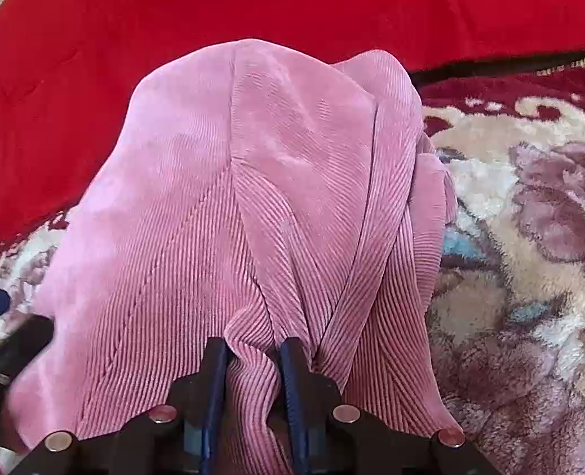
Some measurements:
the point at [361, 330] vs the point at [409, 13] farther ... the point at [409, 13]
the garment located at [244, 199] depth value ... 13.3 centimeters
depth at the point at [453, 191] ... 17.2 centimeters
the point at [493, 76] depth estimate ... 26.5 centimeters
